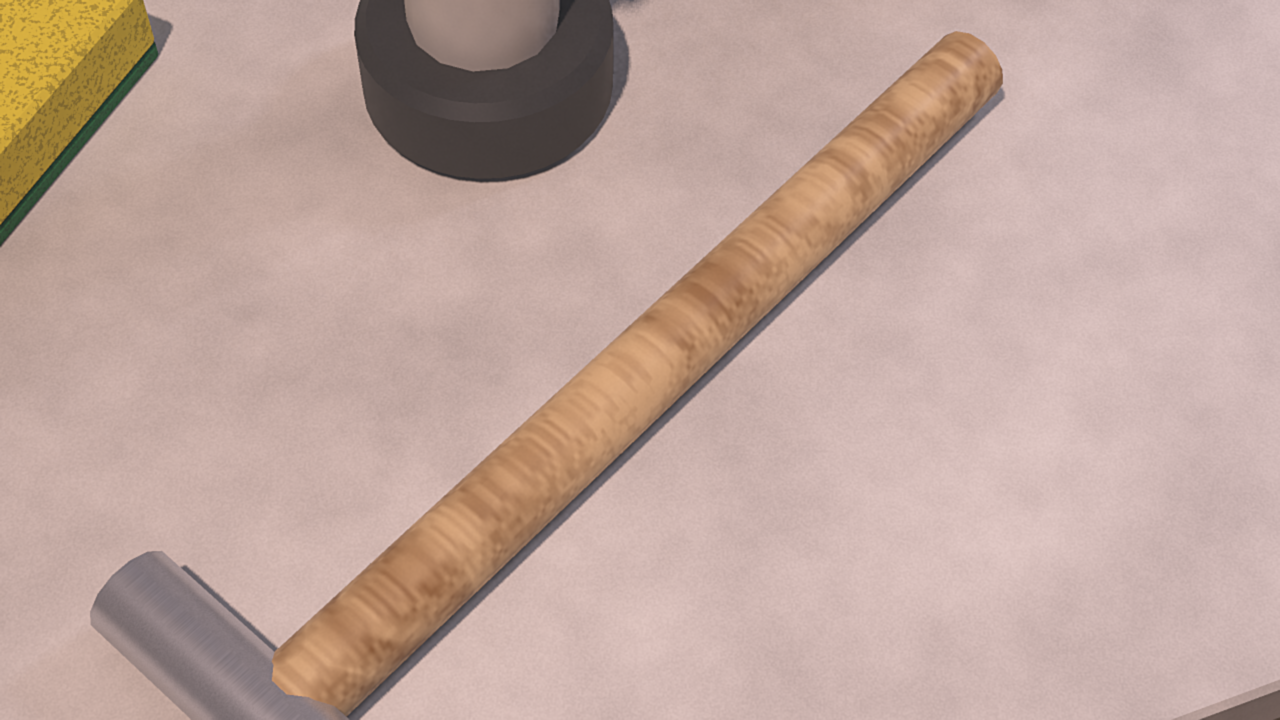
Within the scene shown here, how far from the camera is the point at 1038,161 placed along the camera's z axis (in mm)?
616

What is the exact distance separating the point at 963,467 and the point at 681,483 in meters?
0.081

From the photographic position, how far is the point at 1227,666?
0.520 metres

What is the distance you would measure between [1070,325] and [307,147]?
24.5 cm

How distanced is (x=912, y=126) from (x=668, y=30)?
0.099m

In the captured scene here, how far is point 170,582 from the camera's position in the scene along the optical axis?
1.643 feet

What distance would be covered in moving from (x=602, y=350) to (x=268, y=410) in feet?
0.325

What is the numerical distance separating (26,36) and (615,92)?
0.606ft

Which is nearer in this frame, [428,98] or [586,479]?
[586,479]

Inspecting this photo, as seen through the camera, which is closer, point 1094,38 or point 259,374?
point 259,374

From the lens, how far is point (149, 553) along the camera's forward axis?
1.662 feet

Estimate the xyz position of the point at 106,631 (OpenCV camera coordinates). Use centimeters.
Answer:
(-13.9, 7.1, 50.1)

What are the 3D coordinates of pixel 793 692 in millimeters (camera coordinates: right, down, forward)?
(41, 89, 514)

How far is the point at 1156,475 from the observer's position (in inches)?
21.75

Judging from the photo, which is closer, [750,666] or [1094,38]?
[750,666]

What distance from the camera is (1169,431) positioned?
1.839 ft

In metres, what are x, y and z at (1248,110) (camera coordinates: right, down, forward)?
(0.199, -0.081, 0.629)

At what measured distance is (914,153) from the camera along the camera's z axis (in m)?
0.592

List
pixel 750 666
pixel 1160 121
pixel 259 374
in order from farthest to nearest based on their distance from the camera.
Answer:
pixel 1160 121, pixel 259 374, pixel 750 666

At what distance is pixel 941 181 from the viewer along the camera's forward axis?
610mm

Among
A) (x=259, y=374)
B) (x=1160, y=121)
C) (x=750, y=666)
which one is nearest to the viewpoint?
(x=750, y=666)

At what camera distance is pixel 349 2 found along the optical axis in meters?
0.649

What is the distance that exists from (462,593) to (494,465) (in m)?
0.036
